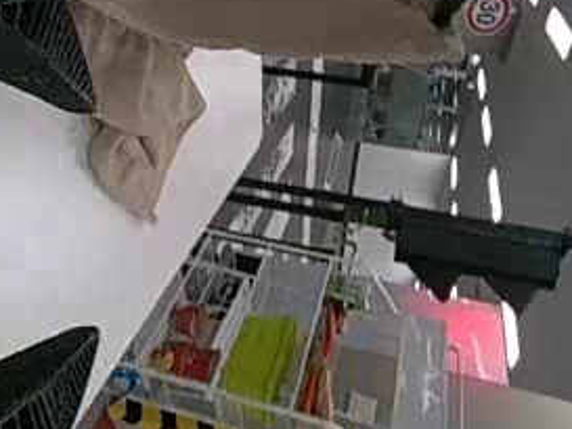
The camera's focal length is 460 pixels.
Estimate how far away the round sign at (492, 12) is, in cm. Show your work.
Real size ~ 44.3 cm
Opposite edges: (468, 12), (510, 12)
Size in pixels = 510 - 468 = 42 px
Distance = focal length * real size / size in pixels = 460 * 44.3 / 42 = 485.2 cm
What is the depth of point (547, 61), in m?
5.688
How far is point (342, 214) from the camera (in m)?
2.589
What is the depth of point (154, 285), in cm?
60.9
